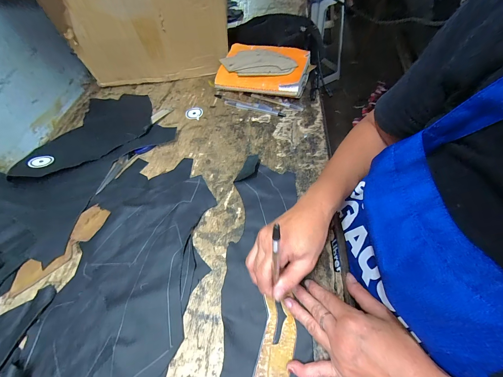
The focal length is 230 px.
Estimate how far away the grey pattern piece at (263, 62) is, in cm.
53.1
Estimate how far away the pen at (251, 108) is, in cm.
50.7
